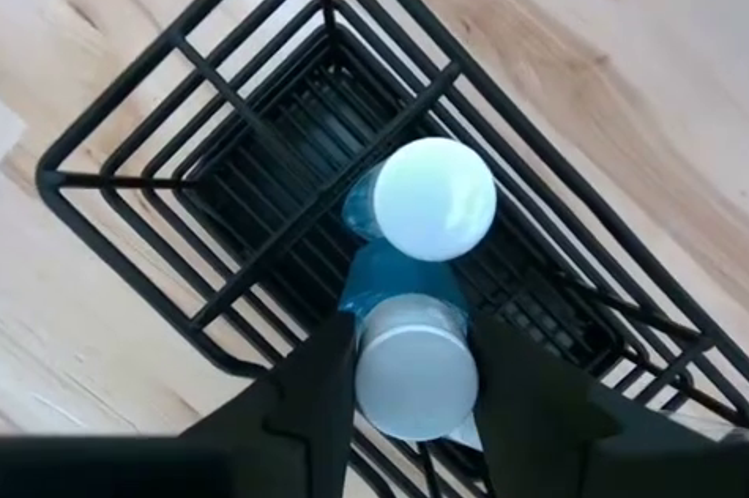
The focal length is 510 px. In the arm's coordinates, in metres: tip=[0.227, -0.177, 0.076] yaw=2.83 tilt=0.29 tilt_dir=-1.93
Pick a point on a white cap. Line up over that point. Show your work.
White cap: at (434, 188)
Going straight down, the gripper lands at: (412, 332)
Error right in the picture ≈ 0.002 m
Error up in the picture ≈ 0.029 m
Picture right, in the arm's axes = (cos(yaw), sin(yaw)) = (cos(2.83), sin(2.83)) = (-0.952, 0.307)
Picture up, in the arm's axes = (-sin(yaw), cos(yaw)) = (-0.307, -0.952)
Move = error right × picture right + error up × picture up = 0.002 × (-0.952, 0.307) + 0.029 × (-0.307, -0.952) = (-0.011, -0.027) m
Goal = tip + move = (0.227, -0.177) + (-0.011, -0.027) = (0.216, -0.204) m
Distance to move = √((-0.011)² + (-0.027)²) = 0.029 m
Lined up before moving (within 0.02 m)? 0.029 ≥ 0.02, so no
